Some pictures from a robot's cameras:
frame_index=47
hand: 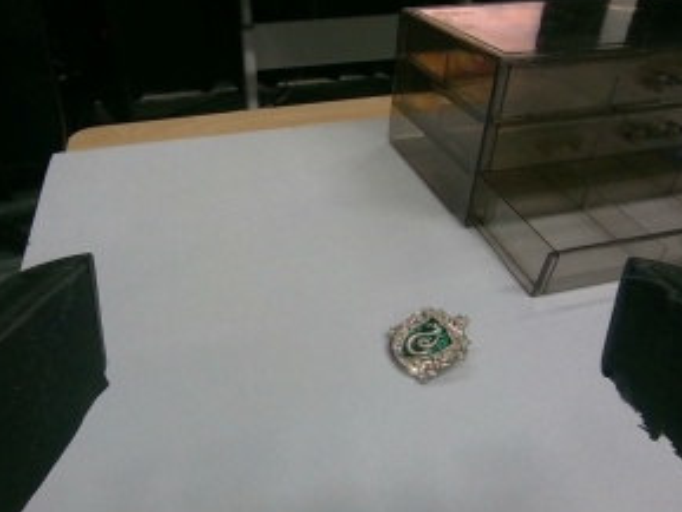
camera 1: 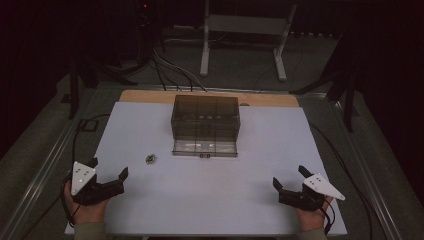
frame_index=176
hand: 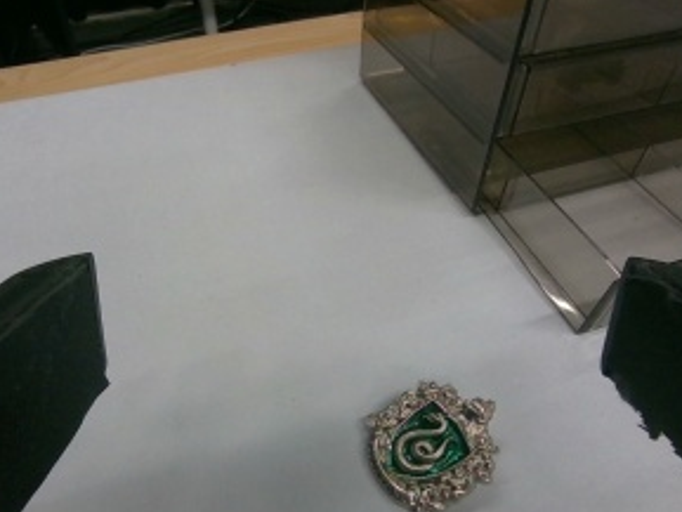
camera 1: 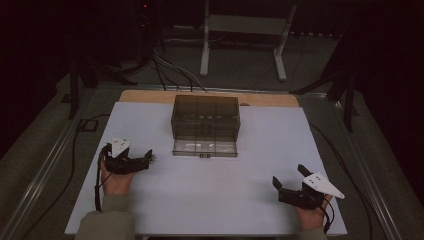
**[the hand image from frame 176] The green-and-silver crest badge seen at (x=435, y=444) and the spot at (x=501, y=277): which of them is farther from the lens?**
The spot at (x=501, y=277) is deeper.

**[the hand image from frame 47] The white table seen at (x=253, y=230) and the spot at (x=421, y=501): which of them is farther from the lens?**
The white table seen at (x=253, y=230), it's more distant.

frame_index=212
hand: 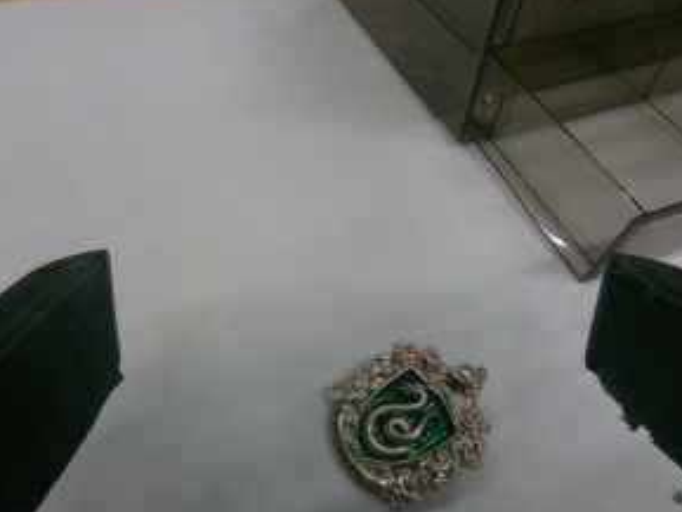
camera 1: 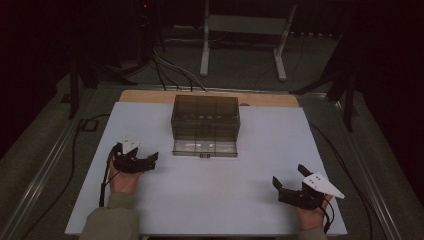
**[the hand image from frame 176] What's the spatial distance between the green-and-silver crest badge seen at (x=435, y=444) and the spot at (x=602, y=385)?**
Around 2.6 inches, point to point.

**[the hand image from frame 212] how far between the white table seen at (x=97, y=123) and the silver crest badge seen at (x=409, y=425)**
It comes to 6.5 inches.

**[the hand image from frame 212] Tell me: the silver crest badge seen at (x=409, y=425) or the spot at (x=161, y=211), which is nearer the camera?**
The silver crest badge seen at (x=409, y=425) is nearer.

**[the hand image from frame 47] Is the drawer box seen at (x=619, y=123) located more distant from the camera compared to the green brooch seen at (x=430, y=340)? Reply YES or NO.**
YES

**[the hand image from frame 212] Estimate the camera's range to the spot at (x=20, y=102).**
It's roughly 8.1 inches from the lens.

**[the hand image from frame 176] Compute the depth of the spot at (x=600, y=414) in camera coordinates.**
I'd say 6.7 inches.

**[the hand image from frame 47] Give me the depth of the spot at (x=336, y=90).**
It's about 79.4 inches away.

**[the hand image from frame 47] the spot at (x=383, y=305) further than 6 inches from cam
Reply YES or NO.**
YES

